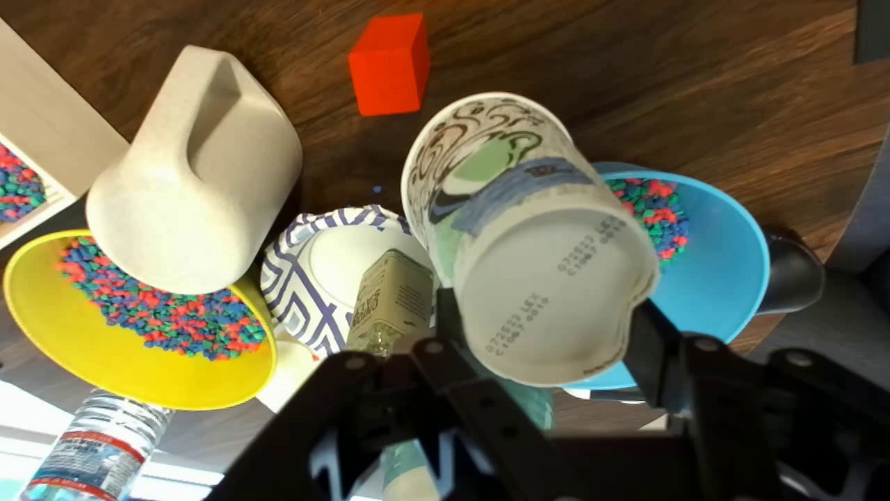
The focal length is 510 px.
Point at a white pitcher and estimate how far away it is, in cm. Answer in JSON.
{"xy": [183, 204], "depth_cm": 23.8}
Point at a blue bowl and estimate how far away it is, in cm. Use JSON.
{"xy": [712, 286], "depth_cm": 32.7}
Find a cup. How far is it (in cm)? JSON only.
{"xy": [532, 239], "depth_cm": 14.7}
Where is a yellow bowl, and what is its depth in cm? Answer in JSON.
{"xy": [190, 383], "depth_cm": 42.5}
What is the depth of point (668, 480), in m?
0.09
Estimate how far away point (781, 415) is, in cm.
11.5
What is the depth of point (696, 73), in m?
0.28
